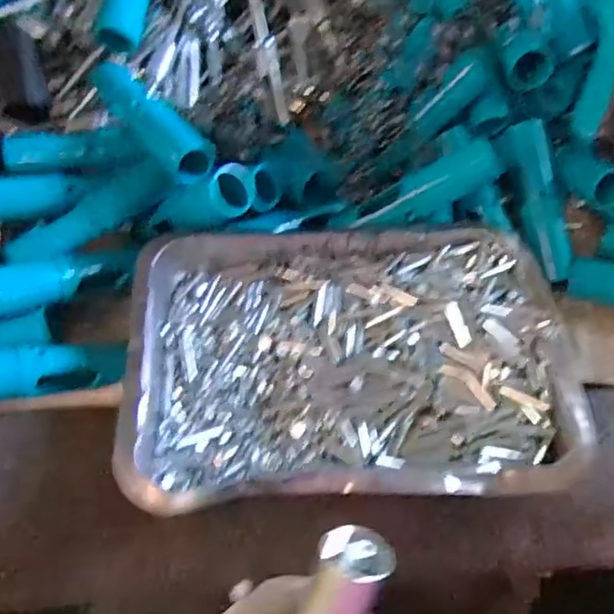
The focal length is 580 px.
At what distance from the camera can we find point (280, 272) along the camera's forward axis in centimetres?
39.1

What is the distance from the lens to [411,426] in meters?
0.330

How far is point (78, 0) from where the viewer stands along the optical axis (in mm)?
440

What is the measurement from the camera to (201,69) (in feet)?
1.564

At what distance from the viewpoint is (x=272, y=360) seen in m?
0.357

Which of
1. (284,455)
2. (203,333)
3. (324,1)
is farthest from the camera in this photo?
(324,1)

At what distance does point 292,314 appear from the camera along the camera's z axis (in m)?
0.375

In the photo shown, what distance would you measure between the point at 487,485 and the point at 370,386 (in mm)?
83

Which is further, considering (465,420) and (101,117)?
(101,117)

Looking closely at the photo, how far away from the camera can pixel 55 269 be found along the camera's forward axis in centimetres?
38.4

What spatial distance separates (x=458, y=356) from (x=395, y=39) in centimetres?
27.2

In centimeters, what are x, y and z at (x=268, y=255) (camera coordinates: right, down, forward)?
(-2.6, -3.5, 39.7)

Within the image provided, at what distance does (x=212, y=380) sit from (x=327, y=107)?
0.236 metres

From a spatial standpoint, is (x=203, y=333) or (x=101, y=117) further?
(x=101, y=117)

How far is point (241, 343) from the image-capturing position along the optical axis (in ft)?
1.186

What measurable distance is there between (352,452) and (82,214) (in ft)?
0.814

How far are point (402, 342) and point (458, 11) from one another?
27.3 cm

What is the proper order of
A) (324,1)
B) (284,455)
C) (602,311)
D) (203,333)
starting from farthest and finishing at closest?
(324,1) > (602,311) > (203,333) > (284,455)

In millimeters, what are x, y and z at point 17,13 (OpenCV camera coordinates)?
(-213, -217, 431)

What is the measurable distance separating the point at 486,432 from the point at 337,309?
0.381 ft

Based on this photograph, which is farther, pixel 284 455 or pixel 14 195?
pixel 14 195

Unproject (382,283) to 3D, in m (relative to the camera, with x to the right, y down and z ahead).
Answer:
(0.049, -0.016, 0.380)

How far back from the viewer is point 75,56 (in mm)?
473
